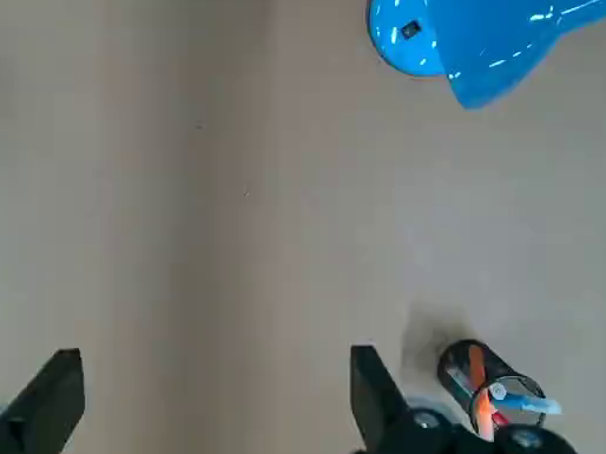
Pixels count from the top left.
EE vertical move in image to aim at the blue lamp: up
the blue lamp offset from the gripper tips along pointing direction: 11.1 centimeters
end effector lateral offset to the blue lamp: 13.2 centimeters to the right
